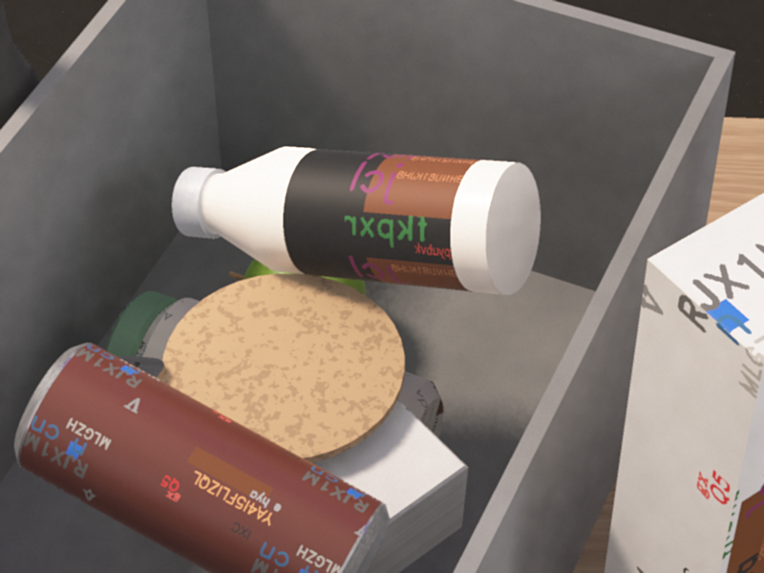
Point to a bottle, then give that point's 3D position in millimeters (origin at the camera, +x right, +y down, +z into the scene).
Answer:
(371, 217), at (-4, -28, 803)

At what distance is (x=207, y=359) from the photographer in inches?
32.04

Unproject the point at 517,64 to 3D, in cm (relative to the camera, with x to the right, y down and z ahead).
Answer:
(6.1, -10.0, 90.5)

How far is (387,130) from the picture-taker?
3.187 feet

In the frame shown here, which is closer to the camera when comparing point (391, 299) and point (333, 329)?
point (333, 329)

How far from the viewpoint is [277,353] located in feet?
2.67

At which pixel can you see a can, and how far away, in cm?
[190,474], 72.1 cm

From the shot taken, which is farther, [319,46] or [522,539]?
[319,46]

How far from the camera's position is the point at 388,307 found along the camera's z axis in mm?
983

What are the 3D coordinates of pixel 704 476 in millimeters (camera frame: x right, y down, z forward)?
(104, 61, 653)

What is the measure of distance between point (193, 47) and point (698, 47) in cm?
24.9

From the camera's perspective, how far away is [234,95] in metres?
1.00

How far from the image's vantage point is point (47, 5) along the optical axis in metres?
1.42

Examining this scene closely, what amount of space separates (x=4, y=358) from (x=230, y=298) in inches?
4.46

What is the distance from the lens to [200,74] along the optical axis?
3.220 feet

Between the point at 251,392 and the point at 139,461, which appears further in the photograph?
the point at 251,392

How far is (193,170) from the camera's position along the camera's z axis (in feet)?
2.84

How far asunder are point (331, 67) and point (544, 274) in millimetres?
148

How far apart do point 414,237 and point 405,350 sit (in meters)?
0.18
